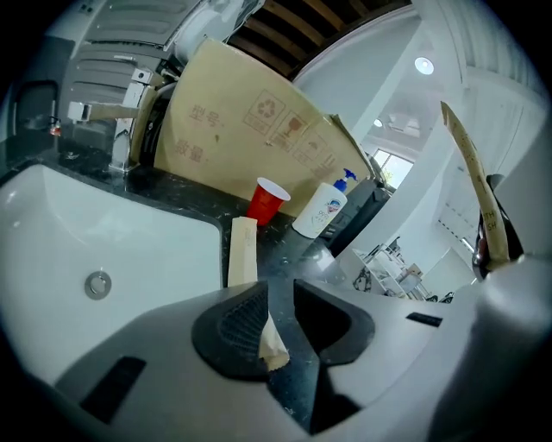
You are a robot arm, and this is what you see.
The camera is separated from pixel <293, 195> by 34.2 cm.
Seen from the camera, pixel <343, 162> lies at a depth of 29.6 cm.
The straight-line distance between pixel <343, 162> and pixel <379, 133> is 536.2 cm.
In the depth comparison of pixel <379, 133> and pixel <209, 270>, the closer one is pixel <209, 270>.
Weighing pixel <341, 239> against pixel <381, 187> for camera distance, the nearer is pixel <381, 187>.
From where the picture was taken, pixel <379, 211> is about 100.9 cm away.
Between pixel <293, 195> and pixel <341, 239>, the distance is 107.4 cm.
The vector from pixel <379, 211> to pixel <209, 270> has a length of 134.8 cm.
